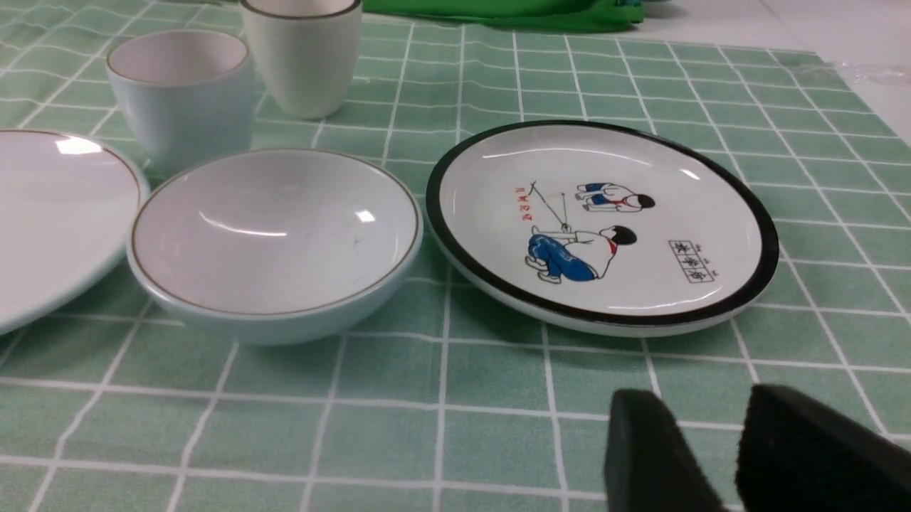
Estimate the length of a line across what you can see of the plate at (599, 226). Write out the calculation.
True size ≈ 19.1 cm
Opposite edges: (426, 197), (777, 259)
Size in the image = √((777 − 426)² + (259 − 197)²) = 356 px
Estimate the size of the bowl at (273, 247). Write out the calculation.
True size ≈ 12.5 cm
Opposite edges: (128, 246), (419, 246)
Size in the image = 419 − 128 = 291 px
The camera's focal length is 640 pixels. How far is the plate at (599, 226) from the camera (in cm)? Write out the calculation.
Depth = focal length × true size ÷ size in the image = 640 × 19.1 ÷ 356 = 34.3 cm
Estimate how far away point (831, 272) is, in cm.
37.6
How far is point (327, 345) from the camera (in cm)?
30.5
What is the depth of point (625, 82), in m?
0.546
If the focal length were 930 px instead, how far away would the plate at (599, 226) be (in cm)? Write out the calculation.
Depth = focal length × true size ÷ size in the image = 930 × 19.1 ÷ 356 = 49.9 cm
